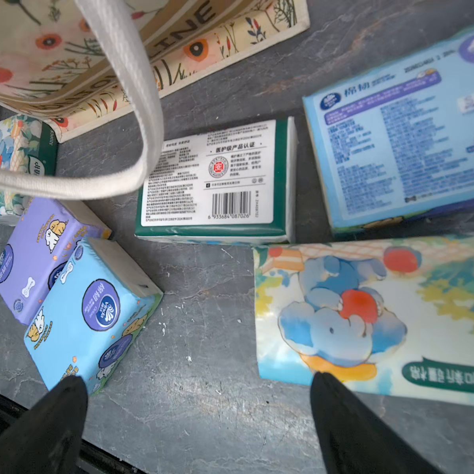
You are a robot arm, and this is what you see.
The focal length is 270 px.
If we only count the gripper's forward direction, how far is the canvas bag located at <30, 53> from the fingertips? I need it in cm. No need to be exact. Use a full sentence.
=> The remaining forward travel before the fingers are even with the canvas bag located at <30, 53> is 23 cm.
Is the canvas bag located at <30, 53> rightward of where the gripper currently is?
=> no
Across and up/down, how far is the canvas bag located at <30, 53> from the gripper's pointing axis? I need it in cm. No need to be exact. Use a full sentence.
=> Aligning the claw with the canvas bag located at <30, 53> in the gripper's frame takes 16 cm left and 12 cm up.
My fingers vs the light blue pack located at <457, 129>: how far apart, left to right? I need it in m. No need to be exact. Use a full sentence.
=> The lateral move that lines the hand up with the light blue pack located at <457, 129> is 0.15 m right.
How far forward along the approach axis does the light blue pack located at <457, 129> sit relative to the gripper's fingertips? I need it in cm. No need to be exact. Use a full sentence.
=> Along the tool axis, the light blue pack located at <457, 129> sits beyond the tool tip by 10 cm.
